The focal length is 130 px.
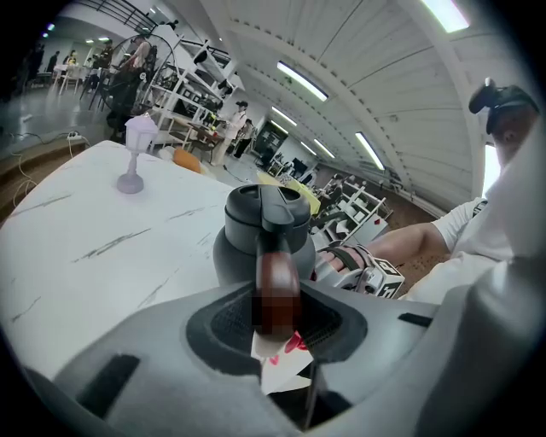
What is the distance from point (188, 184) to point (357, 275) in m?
0.54

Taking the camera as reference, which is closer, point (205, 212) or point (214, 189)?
point (205, 212)

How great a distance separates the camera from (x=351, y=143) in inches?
140.23

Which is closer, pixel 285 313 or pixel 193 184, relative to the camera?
pixel 285 313

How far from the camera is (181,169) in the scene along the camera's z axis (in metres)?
0.45

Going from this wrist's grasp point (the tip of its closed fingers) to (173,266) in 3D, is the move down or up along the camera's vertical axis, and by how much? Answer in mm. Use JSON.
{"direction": "down", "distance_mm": 39}

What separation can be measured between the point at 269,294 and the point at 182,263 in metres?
0.23

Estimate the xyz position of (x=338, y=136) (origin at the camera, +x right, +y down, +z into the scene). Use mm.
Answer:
(2290, -2841, 3785)

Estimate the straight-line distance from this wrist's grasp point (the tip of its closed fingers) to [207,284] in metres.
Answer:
0.19

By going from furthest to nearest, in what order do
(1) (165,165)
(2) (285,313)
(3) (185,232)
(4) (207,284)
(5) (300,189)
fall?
(5) (300,189) > (1) (165,165) > (3) (185,232) > (4) (207,284) > (2) (285,313)

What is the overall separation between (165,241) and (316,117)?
514.4 centimetres

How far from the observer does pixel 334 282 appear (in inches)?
6.70

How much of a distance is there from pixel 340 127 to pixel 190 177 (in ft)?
14.58

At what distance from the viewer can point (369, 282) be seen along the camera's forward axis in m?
0.17

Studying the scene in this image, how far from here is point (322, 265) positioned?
18.3 centimetres

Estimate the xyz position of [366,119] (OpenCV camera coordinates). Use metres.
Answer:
(2.046, -2.130, 2.037)

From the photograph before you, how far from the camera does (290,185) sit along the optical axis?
301.7cm

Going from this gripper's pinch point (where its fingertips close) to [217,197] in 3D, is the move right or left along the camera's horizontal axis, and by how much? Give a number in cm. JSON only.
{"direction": "left", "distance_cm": 22.1}

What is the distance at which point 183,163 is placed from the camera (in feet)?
4.27

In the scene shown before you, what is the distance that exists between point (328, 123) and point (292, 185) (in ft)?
9.07

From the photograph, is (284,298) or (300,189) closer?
(284,298)

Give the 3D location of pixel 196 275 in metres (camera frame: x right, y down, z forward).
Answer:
(-0.148, 0.113, 0.217)

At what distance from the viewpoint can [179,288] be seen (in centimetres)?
17.8

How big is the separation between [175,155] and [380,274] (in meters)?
1.94

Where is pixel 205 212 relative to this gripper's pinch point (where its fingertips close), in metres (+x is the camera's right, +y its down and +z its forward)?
(-0.213, -0.066, 0.256)

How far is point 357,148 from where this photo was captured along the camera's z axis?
349.5 centimetres

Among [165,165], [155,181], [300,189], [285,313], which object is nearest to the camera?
[285,313]
